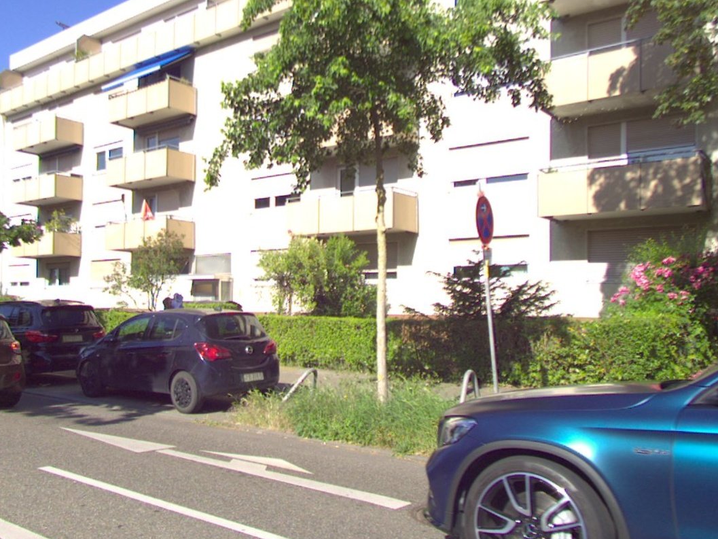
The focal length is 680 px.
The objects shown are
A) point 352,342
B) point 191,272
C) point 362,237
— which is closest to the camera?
point 352,342

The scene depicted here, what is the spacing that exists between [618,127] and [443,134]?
11.5 m

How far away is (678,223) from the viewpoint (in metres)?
17.6

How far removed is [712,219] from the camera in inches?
681

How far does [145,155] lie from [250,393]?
878 inches

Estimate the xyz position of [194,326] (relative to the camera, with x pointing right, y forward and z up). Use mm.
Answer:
(-2405, 9644, -808)

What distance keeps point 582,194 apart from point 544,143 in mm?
2726

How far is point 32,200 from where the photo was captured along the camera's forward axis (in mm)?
31903

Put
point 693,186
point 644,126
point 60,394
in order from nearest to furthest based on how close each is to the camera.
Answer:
1. point 60,394
2. point 693,186
3. point 644,126

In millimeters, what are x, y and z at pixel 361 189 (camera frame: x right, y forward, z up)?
(25, 22923, 2579)

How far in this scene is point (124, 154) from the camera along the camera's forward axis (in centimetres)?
3025

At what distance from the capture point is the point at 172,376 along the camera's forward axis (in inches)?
380

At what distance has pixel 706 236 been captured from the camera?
17.3 meters

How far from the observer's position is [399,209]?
20.6m

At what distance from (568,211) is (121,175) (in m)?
18.4

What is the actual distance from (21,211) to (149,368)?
99.1 ft

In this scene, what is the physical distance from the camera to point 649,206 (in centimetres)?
1649

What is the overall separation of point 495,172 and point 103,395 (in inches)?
527

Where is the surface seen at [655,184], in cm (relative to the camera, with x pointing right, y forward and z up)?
(665, 1650, 186)

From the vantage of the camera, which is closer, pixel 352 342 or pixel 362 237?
pixel 352 342

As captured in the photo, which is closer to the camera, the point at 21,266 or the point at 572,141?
the point at 572,141

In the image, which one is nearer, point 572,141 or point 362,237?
point 572,141

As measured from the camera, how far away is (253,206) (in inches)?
1014
